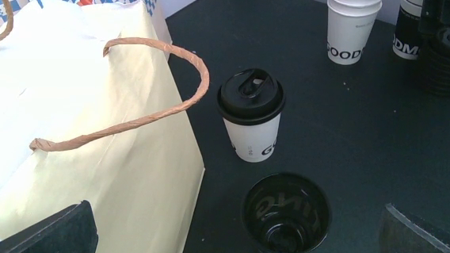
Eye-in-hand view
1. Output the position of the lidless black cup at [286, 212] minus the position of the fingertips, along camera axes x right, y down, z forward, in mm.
[61, 84, 282]
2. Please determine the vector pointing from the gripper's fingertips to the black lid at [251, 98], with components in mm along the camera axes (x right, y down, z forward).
[18, -54, 278]
